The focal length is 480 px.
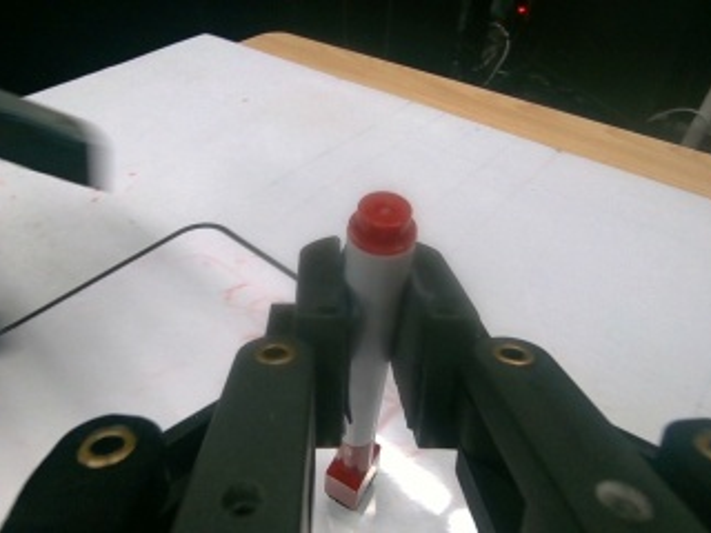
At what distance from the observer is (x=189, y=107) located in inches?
15.12

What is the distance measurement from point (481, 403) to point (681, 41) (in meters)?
1.694

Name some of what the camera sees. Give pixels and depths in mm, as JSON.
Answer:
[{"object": "marker", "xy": [378, 323], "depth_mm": 91}]

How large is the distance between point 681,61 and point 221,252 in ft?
5.273

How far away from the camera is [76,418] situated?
0.589 feet

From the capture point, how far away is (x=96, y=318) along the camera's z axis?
217 mm

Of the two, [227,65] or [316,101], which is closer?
[316,101]

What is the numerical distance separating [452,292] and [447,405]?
1.9cm

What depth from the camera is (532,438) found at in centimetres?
5.6

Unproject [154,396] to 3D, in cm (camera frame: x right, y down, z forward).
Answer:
(-8.0, 5.2, 18.7)

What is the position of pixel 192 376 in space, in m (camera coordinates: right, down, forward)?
(-0.067, 0.045, 0.195)

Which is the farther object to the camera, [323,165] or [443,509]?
[323,165]

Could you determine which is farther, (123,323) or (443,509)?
(123,323)

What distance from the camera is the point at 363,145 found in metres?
0.340

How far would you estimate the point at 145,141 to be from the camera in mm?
346

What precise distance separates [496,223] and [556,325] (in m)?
0.075

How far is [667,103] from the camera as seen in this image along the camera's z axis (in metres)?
1.475

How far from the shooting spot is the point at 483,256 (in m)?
0.254
